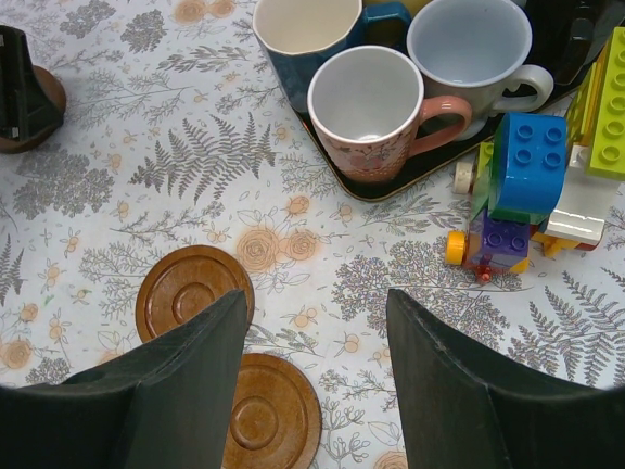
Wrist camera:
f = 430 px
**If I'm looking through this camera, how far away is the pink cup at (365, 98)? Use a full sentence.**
From where the picture was taken, the pink cup at (365, 98) is about 331 mm away.

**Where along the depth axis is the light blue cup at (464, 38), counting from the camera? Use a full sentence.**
The depth of the light blue cup at (464, 38) is 328 mm.

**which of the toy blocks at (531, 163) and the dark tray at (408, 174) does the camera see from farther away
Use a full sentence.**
Comparing the toy blocks at (531, 163) with the dark tray at (408, 174), the object at greater depth is the dark tray.

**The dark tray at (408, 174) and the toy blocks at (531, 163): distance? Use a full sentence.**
A string stretched from the dark tray at (408, 174) to the toy blocks at (531, 163) would measure 128 mm.

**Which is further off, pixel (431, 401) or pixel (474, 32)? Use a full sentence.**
Measured from the camera, the farther of pixel (431, 401) and pixel (474, 32) is pixel (474, 32).

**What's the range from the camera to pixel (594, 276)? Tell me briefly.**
The depth of pixel (594, 276) is 330 mm.

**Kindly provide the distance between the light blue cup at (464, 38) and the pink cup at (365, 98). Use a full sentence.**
The estimated distance from the pink cup at (365, 98) to the light blue cup at (464, 38) is 90 mm.

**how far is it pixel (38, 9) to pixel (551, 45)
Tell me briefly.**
The distance of pixel (38, 9) from pixel (551, 45) is about 604 mm.

